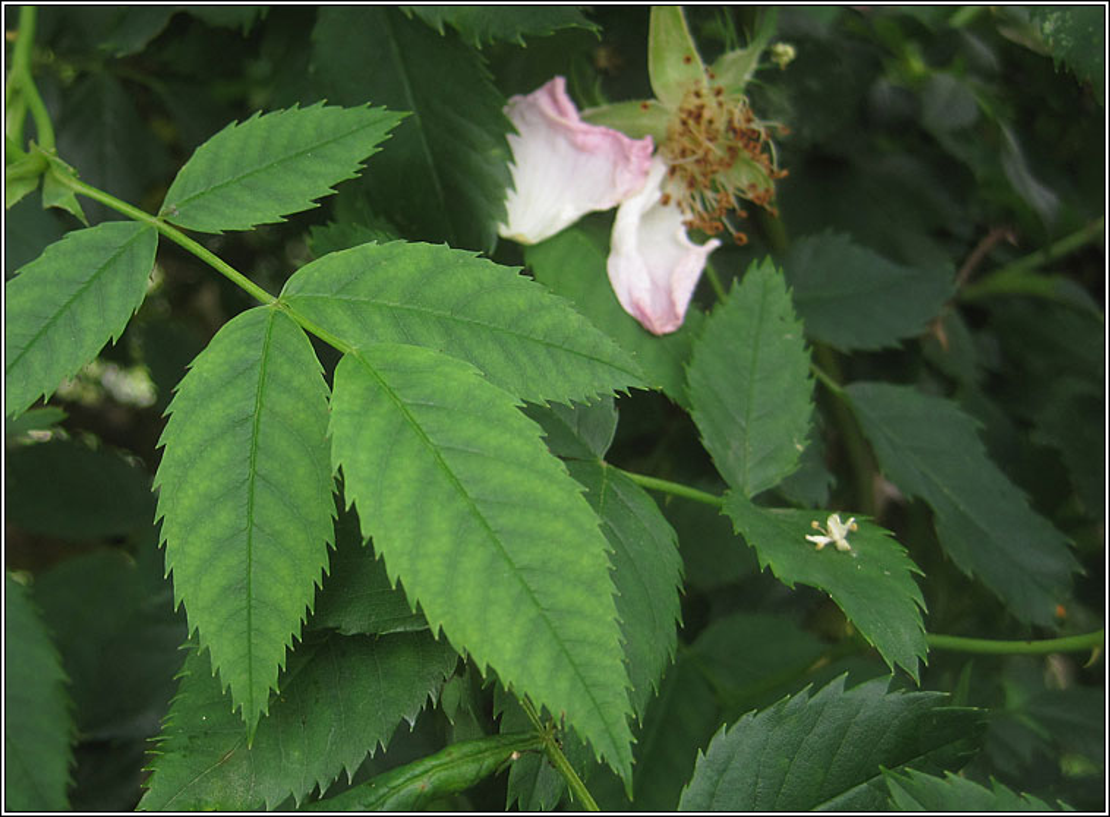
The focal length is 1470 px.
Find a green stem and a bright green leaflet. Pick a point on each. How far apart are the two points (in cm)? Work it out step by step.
Green stem: at (169, 234), depth ≈ 11.5 cm
Bright green leaflet: at (485, 532), depth ≈ 10.0 cm
Offset in the image plane ≈ 3.4 cm
Depth offset = 11.5 - 10.0 = 1.5 cm
Total distance = √(offset in the image plane² + depth offset²) = √(3.4² + 1.5²) = 3.7 cm
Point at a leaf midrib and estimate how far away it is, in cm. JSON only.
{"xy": [489, 533], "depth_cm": 10.0}
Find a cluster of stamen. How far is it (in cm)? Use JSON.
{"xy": [715, 160], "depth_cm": 14.9}
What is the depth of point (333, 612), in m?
0.11
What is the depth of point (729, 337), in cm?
13.3
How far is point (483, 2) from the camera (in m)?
0.14
